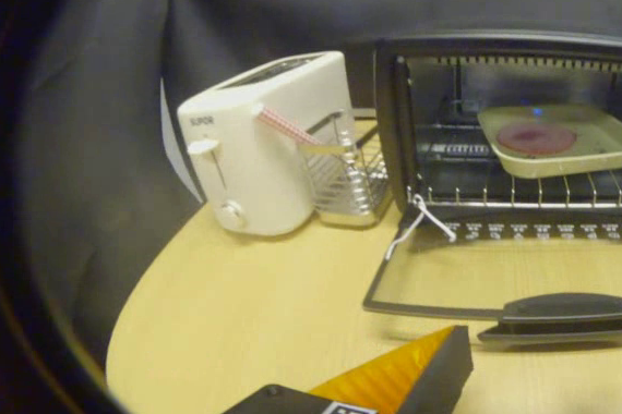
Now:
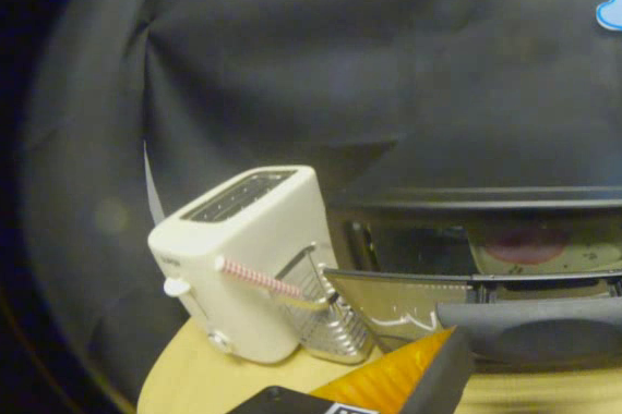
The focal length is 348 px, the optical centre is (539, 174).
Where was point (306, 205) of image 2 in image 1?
[333, 80]
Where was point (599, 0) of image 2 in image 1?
out of view
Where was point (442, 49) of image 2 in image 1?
out of view
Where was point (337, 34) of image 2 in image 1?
out of view
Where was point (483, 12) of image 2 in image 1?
out of view
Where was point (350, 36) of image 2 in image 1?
out of view
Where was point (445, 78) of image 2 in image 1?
out of view
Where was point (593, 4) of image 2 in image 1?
out of view
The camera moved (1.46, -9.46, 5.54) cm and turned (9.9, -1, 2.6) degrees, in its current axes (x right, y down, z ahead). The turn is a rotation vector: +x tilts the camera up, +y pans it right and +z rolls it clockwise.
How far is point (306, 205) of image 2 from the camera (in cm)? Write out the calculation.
Same point in image 1: (333, 80)
Lens distortion: too large to triangulate
Estimated depth ≈ 35.3 cm
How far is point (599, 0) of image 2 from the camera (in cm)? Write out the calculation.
Same point in image 1: out of view, so can't triangulate
Estimated depth ≈ 50.2 cm
